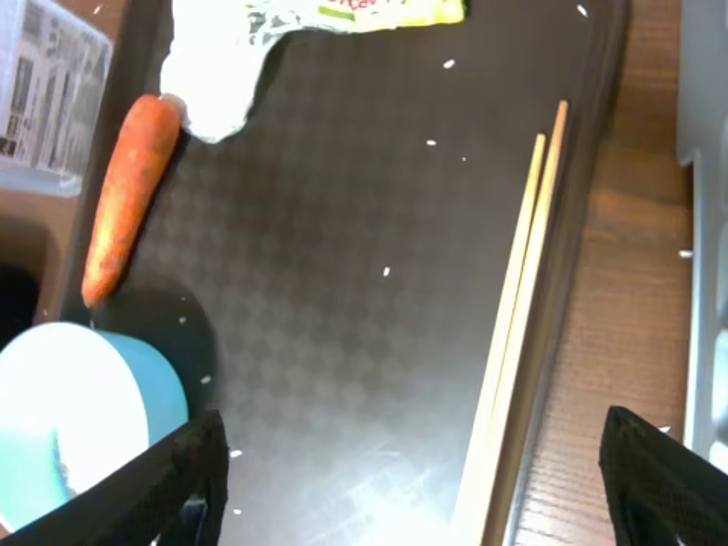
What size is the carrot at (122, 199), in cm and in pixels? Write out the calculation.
Actual size ≈ 13.2 cm
Opposite edges: (83, 296), (163, 98)
Apparent size = √((163 − 83)² + (296 − 98)²) = 214 px
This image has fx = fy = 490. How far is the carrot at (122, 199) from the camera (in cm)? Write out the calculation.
Depth = focal length × actual size ÷ apparent size = 490 × 13.2 ÷ 214 = 30.2 cm
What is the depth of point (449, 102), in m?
0.266
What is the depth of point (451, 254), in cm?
26.0
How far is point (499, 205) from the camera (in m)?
0.255
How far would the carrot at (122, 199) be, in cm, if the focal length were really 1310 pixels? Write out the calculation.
Depth = focal length × actual size ÷ apparent size = 1310 × 13.2 ÷ 214 = 80.8 cm
